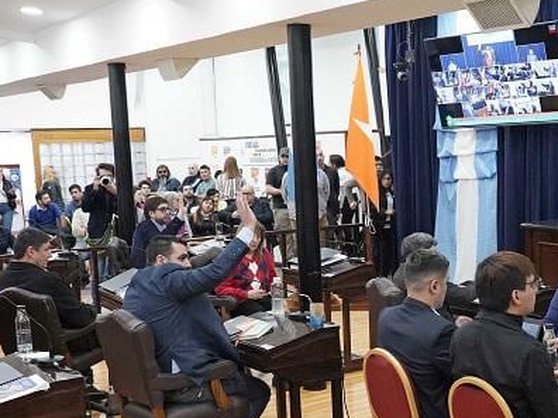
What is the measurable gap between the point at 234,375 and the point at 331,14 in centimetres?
321

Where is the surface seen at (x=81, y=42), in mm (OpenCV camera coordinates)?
(-2062, -1758, 10207)

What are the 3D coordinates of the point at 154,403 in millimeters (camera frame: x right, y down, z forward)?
(-570, 910, 4176)

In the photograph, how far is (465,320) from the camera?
3.52 metres

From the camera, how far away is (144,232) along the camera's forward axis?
7.85 meters

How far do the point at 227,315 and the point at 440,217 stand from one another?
4696 millimetres

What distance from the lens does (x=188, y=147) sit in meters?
17.1

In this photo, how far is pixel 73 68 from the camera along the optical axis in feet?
34.3

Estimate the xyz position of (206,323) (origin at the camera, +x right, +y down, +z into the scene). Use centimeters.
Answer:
(-35, 57, 445)

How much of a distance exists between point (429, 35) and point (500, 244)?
2.69 m

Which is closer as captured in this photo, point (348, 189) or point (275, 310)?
point (275, 310)

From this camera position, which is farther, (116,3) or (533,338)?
(116,3)

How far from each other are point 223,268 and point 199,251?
10.5 ft

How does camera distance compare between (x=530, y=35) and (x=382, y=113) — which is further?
(x=382, y=113)

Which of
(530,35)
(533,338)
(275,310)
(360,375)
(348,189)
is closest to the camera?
(533,338)

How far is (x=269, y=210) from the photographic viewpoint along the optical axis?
37.3ft

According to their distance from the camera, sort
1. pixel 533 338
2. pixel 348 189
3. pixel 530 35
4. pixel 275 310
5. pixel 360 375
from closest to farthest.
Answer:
pixel 533 338 < pixel 275 310 < pixel 360 375 < pixel 530 35 < pixel 348 189

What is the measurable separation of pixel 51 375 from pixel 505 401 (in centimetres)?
194

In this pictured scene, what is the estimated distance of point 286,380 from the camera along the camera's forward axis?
4.50 meters

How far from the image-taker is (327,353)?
4.49 meters

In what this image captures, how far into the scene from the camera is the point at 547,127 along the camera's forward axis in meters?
9.10

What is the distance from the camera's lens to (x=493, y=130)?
9.73 metres

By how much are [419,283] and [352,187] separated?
799 centimetres
